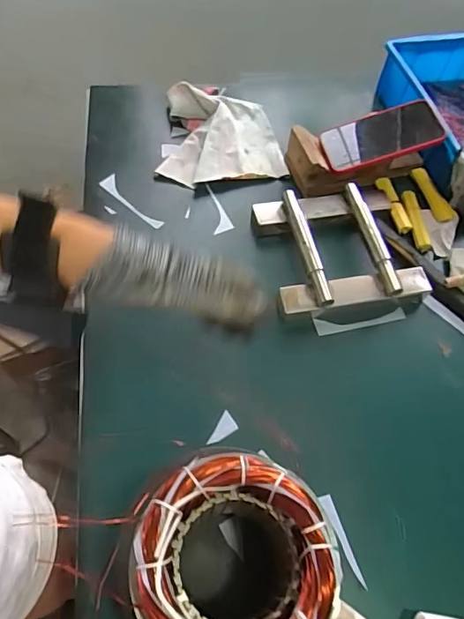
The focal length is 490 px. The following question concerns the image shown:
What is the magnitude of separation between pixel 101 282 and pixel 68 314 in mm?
48

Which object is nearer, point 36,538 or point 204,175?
point 36,538

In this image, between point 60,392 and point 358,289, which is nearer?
point 358,289

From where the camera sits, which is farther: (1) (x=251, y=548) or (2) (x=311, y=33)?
(2) (x=311, y=33)

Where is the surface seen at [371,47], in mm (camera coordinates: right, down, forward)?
(467, -876, 1632)

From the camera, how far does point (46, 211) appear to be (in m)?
0.302

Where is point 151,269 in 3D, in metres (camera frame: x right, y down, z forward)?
(-0.054, -0.027, 0.325)

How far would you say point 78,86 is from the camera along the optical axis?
1.560 metres

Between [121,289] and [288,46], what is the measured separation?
1.533 meters

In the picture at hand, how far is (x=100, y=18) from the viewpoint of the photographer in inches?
56.75

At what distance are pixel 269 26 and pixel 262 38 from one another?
4.0 centimetres

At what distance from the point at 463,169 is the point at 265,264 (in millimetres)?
303

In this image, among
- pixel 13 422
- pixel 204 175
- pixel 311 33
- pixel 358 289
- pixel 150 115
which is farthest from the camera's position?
pixel 311 33

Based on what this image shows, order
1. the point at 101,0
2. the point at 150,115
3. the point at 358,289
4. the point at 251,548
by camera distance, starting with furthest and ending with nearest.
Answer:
the point at 101,0
the point at 150,115
the point at 358,289
the point at 251,548

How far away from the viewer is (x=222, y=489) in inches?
14.29

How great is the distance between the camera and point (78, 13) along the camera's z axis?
1440mm

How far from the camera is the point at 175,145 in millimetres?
745

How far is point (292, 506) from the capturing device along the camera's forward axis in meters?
0.349

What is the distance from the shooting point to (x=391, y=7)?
58.26 inches

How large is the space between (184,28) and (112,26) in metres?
0.217

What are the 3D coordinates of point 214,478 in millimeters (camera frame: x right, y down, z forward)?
(-12, 122, 353)

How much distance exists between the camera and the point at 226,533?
0.480 m

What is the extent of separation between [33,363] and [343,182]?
937 millimetres
